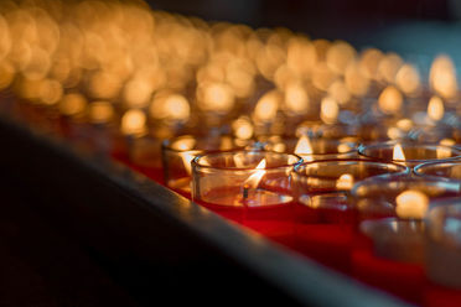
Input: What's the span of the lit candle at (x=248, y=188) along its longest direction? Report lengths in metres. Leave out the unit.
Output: 0.054
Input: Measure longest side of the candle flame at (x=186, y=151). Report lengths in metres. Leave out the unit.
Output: 0.023
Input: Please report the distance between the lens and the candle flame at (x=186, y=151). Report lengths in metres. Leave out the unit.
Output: 0.623
